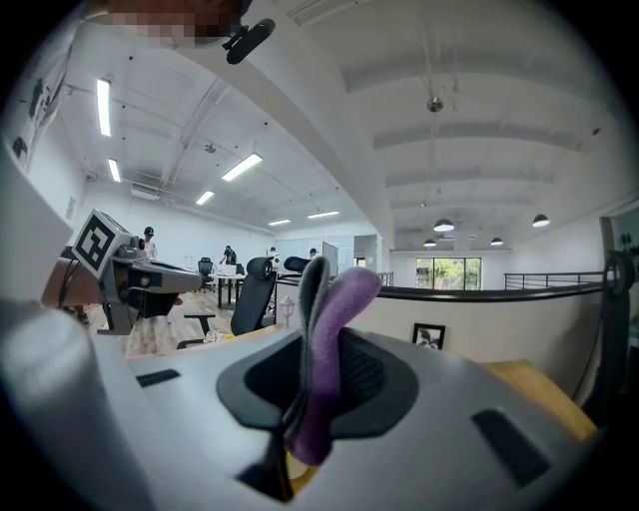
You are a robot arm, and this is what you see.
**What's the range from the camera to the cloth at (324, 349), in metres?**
0.083

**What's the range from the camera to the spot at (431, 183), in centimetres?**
321.7

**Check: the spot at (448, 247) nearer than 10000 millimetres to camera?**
Yes.

